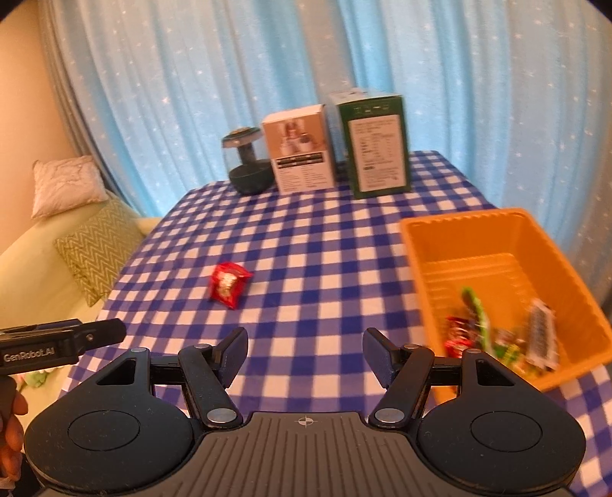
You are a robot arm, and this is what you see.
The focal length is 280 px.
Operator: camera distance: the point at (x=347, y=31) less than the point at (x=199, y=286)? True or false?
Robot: false
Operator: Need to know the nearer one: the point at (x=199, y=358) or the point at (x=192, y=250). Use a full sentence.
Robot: Measured from the camera, the closer of the point at (x=199, y=358) and the point at (x=192, y=250) is the point at (x=199, y=358).
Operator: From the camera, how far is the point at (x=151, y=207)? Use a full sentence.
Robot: The point at (x=151, y=207) has a depth from the camera of 138.7 cm.
